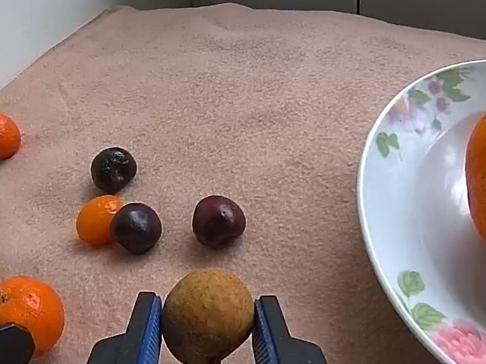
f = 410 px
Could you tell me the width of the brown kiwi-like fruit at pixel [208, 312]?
about 2.5 centimetres
